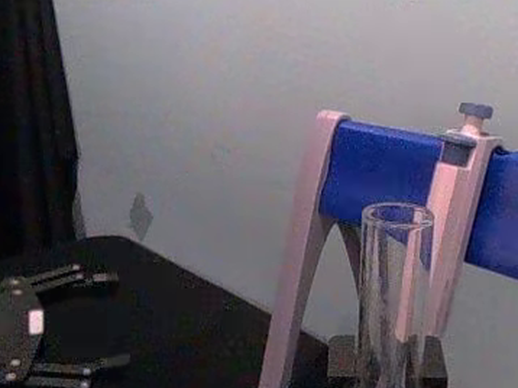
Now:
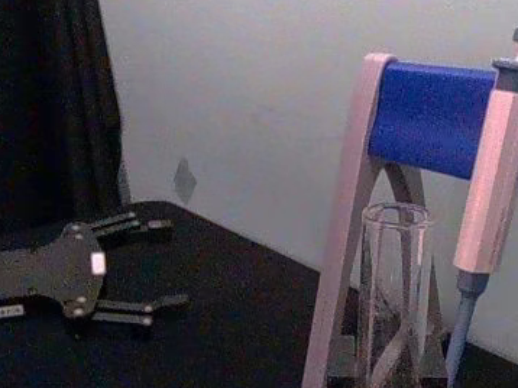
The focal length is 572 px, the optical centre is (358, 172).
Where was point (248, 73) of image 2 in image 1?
[206, 112]
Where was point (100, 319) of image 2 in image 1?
[34, 383]
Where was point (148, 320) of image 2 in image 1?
[85, 384]
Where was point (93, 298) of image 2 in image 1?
[27, 361]
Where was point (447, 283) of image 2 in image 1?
hidden
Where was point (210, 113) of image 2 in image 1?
[167, 150]
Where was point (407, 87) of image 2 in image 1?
[358, 147]
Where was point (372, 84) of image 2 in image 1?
[325, 140]
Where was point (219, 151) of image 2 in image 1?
[175, 188]
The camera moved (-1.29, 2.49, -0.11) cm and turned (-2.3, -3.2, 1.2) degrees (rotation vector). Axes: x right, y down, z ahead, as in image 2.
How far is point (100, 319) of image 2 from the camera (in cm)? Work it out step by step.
Same point in image 1: (34, 383)
Lens distortion: small
Corrected for the turn = (34, 383) rotated by (2.3, 3.2, -1.2) degrees = (83, 358)
Disparity in y = 358 - 319 = 39 px
Pixels from centre = 358 - 172 = 186 px
Depth = (focal length × move down - pixels from centre × move ahead) / disparity = (572 × 2.49 - 186 × (-0.11)) / 39 = (1424.28 - (-20.46)) / 39 = 1444.74 / 39 = 37.0 cm
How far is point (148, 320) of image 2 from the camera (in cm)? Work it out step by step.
Same point in image 1: (85, 384)
Lens distortion: small
Corrected for the turn = (85, 384) rotated by (2.3, 3.2, -1.2) degrees = (131, 359)
Disparity in y = 359 - 320 = 39 px
Pixels from centre = 359 - 172 = 187 px
Depth = (focal length × move down - pixels from centre × move ahead) / disparity = (572 × 2.49 - 187 × (-0.11)) / 39 = (1424.28 - (-20.57)) / 39 = 1444.85 / 39 = 37.0 cm
